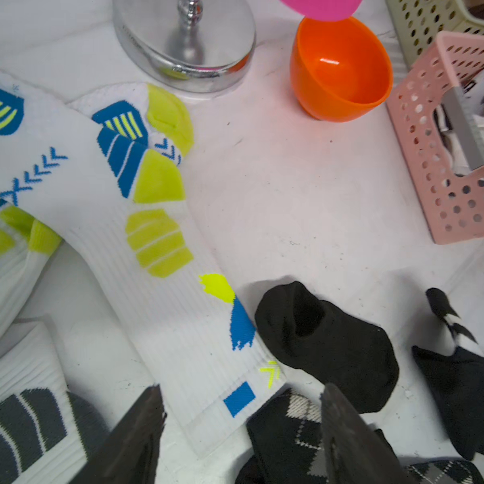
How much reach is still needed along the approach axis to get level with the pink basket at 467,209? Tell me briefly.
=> Around 20.2 cm forward.
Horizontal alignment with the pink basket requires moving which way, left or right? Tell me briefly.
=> Right, no doubt.
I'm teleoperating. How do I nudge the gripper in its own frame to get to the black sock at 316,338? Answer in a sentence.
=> Move 6.9 cm to the right, 7.7 cm down and 10.2 cm forward.
